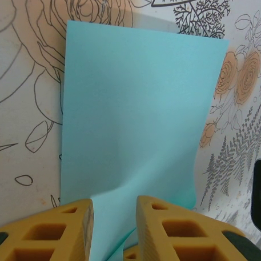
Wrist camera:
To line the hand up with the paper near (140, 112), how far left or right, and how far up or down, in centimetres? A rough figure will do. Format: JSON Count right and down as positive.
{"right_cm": 1, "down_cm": -4}
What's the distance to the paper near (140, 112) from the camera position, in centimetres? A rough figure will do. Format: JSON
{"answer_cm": 9}
